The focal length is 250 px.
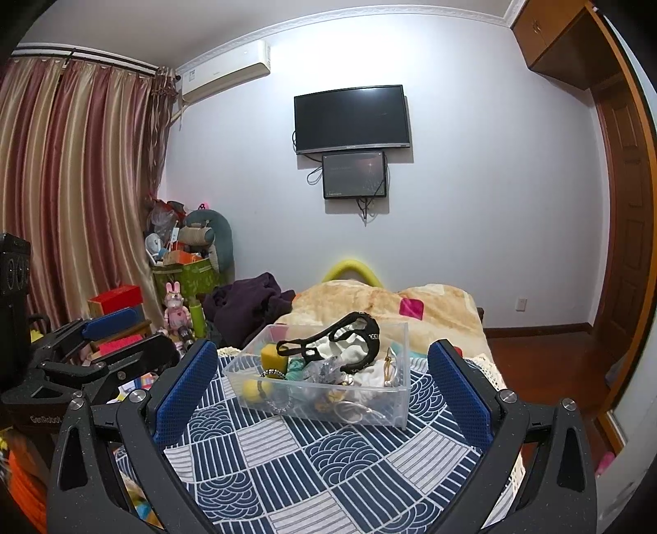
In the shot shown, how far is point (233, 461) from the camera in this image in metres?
0.24

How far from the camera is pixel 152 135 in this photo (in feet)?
5.20

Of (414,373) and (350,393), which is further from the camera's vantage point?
(414,373)

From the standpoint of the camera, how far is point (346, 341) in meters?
0.39

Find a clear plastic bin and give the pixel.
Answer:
(370,415)

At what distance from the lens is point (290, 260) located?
1804 mm

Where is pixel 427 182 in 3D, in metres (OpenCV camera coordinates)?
(0.663, -0.564, 1.415)

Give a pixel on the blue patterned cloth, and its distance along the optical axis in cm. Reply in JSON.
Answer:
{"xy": [312, 460], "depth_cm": 24.3}

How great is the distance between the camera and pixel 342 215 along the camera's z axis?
1626 mm

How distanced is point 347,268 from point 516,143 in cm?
150.4

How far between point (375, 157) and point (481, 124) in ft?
2.57

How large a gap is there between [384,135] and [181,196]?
67.74 inches

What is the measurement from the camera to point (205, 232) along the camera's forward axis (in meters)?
1.72

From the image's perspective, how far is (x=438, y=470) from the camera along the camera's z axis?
194 mm

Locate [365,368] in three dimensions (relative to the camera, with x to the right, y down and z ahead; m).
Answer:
(0.063, 0.135, 0.336)

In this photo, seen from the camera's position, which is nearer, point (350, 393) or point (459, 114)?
point (350, 393)

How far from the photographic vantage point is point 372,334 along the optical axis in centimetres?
34.8

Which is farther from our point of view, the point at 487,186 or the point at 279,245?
the point at 279,245

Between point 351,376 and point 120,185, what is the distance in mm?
2004
